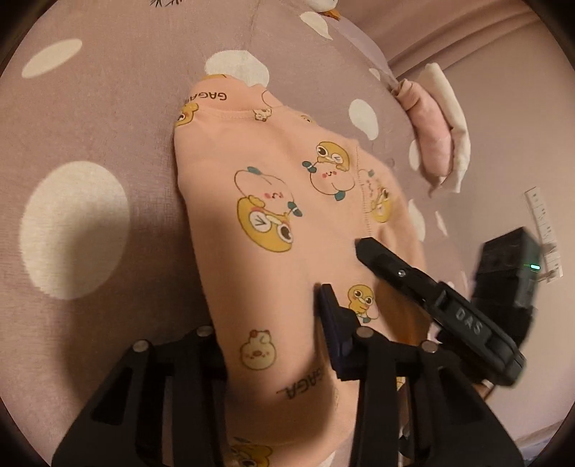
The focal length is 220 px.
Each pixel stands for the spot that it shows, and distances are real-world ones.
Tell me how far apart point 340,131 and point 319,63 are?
0.106m

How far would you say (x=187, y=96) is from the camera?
12.6 cm

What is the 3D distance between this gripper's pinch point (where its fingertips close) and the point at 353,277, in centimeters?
4.2

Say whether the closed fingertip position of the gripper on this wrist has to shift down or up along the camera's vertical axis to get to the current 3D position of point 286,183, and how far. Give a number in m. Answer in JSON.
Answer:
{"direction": "up", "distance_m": 0.065}

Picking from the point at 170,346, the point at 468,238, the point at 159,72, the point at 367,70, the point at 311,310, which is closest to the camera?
the point at 170,346

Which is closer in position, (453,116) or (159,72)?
(159,72)

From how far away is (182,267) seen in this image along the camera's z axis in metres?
0.096

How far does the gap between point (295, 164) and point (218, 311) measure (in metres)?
0.101

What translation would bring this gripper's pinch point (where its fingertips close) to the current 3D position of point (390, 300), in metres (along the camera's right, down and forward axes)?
(0.071, 0.010, 0.006)

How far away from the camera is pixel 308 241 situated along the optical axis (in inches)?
4.69

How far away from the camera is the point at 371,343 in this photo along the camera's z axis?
73 mm

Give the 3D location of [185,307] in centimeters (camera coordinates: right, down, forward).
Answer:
(-4.8, 3.3, 9.1)

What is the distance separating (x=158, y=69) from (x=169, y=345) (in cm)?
19.0

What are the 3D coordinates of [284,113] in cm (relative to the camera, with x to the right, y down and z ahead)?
(-0.3, -8.6, 14.0)

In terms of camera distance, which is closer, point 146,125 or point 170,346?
point 170,346

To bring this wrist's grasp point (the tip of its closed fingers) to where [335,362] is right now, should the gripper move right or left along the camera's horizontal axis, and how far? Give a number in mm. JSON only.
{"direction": "right", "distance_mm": 18}

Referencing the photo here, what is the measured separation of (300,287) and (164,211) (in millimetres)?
75

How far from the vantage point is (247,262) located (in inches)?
3.34

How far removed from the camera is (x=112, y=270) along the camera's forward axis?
7.4 cm

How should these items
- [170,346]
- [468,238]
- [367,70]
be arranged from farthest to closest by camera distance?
[468,238] > [367,70] > [170,346]

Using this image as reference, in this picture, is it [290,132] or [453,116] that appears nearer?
[290,132]

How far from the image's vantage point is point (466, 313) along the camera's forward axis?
0.084 meters

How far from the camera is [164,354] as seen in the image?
0.066 metres

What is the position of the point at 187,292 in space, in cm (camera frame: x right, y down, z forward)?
(-4.7, 2.7, 9.3)

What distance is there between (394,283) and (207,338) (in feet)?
0.372

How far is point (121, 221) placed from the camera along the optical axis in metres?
0.081

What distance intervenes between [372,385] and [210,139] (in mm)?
134
